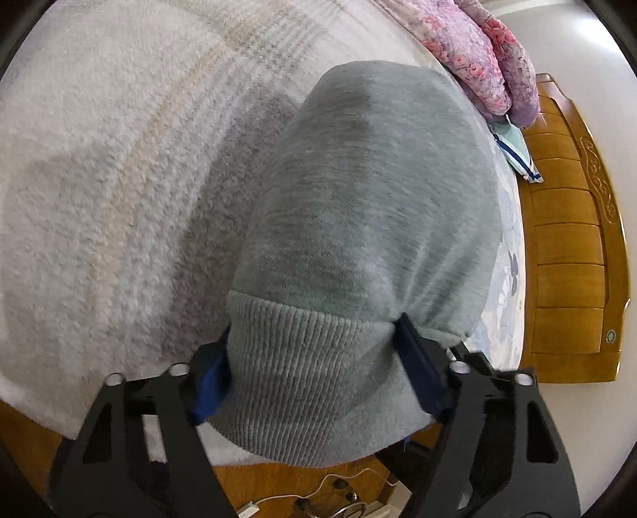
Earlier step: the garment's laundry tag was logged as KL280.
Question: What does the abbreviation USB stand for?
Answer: Universal Serial Bus

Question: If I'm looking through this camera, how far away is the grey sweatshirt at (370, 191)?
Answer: 82mm

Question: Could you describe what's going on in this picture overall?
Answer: A gripper with two dark jaws is at a grey piece of clothing with a ribbed edge, above a bed with a pale, soft blanket. Pink floral fabric and a carved wooden headboard are at the upper right, and a white cable lies on the wooden floor below.

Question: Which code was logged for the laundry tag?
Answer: The laundry tag was logged as KL280.

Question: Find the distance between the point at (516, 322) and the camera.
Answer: 590mm

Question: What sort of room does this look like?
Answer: It looks like a bedroom.

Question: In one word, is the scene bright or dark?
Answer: Bright

